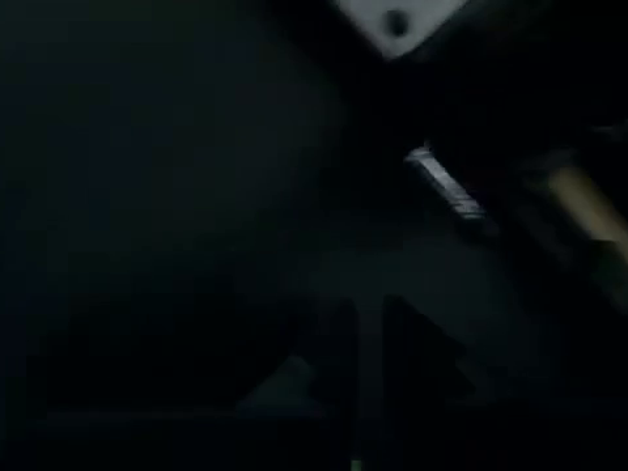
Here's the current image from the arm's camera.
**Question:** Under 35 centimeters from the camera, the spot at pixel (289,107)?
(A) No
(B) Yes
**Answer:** B

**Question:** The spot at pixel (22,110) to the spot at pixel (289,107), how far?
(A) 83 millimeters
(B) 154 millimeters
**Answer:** A

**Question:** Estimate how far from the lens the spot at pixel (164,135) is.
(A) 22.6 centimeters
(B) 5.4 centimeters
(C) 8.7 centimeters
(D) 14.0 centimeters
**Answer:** D

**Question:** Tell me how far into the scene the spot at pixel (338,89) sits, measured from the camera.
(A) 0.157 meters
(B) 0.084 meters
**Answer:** A

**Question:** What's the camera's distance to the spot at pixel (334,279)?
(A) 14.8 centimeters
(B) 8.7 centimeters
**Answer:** A

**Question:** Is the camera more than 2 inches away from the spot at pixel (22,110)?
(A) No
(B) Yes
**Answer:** B

